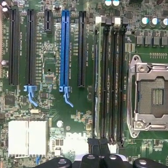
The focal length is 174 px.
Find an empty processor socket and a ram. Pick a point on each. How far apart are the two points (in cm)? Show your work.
Empty processor socket: at (158, 96), depth ≈ 21.7 cm
Ram: at (96, 83), depth ≈ 20.9 cm
Gap across the image ≈ 8.0 cm
Depth gap = 21.7 - 20.9 = 0.8 cm
Total distance = √(gap across the image² + depth gap²) = √(8.0² + 0.8²) = 8.0 cm
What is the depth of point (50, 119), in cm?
21.4
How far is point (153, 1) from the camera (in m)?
0.217
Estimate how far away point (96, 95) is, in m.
0.213
